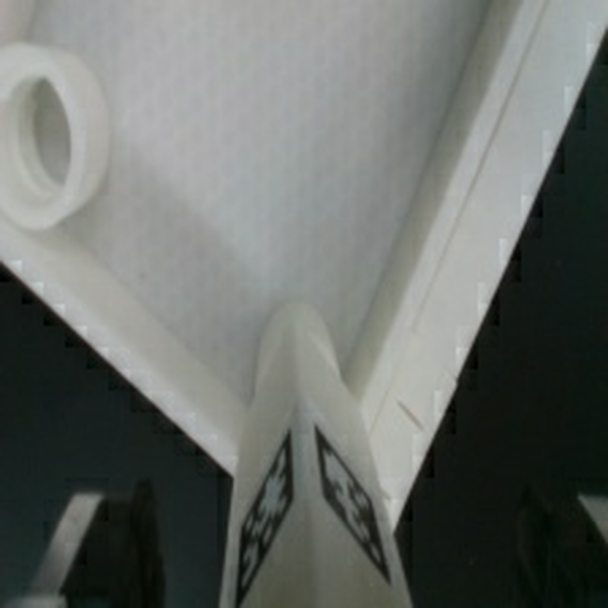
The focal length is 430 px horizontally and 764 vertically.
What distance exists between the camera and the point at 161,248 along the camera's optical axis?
0.169 metres

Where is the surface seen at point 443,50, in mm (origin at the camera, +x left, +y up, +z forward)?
(-52, 54, 167)

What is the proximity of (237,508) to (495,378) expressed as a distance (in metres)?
0.137

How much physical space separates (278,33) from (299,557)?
0.118 m

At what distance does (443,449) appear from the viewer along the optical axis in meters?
0.197

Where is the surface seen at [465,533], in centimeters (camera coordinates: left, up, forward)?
(-7.5, -6.3, 20.4)

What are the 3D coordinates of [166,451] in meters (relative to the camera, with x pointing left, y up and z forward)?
(0.061, -0.037, 0.185)

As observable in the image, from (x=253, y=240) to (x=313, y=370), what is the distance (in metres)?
0.053

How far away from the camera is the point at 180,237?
0.169 meters

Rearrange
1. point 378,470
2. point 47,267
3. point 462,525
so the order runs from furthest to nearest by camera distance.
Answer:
point 462,525
point 378,470
point 47,267

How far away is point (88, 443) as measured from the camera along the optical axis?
18.1cm

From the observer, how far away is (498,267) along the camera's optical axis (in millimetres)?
155

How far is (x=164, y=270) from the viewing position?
17.1 cm

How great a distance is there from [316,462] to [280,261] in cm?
8.4

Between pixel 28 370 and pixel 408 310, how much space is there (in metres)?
0.152

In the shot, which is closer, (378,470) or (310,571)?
(310,571)

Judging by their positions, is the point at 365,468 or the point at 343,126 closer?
the point at 365,468

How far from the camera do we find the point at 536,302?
189mm

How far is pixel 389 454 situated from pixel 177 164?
0.102m

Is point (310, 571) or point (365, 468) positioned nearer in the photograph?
point (310, 571)

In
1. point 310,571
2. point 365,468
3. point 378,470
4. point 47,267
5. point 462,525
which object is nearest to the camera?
point 310,571

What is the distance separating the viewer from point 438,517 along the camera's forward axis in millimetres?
202

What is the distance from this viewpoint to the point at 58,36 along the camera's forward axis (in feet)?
0.508
